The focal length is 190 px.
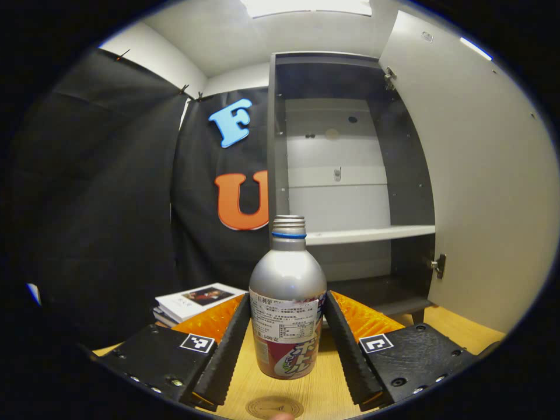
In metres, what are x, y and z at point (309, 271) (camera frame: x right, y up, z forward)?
(0.019, -0.047, 0.117)

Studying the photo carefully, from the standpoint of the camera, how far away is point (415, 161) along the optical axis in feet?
1.182

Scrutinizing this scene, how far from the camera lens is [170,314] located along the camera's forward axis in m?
0.363

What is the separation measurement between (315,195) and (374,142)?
0.317 meters

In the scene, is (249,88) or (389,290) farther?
(249,88)

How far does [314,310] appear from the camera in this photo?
0.110 meters

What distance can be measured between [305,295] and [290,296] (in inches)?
0.41

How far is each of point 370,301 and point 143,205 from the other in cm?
93.0

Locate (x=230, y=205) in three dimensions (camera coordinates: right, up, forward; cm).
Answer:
(-21.8, 2.5, 79.4)

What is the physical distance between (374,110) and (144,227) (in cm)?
108.2

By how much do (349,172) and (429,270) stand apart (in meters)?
0.415

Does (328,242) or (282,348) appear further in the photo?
(328,242)

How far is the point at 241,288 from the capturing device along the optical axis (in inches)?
29.64

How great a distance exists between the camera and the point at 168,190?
0.810m

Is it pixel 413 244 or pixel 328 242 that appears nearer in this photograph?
pixel 328 242

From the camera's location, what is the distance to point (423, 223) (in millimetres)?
355

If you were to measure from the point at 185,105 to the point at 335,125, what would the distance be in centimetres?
99.8

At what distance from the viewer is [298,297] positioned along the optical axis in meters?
0.106

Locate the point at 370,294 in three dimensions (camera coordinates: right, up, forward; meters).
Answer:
(0.230, -0.251, 0.397)

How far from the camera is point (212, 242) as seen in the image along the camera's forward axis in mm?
785

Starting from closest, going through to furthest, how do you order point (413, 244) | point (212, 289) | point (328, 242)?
point (328, 242)
point (413, 244)
point (212, 289)

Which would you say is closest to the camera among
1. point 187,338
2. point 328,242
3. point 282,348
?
point 187,338

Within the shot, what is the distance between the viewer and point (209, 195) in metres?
0.823
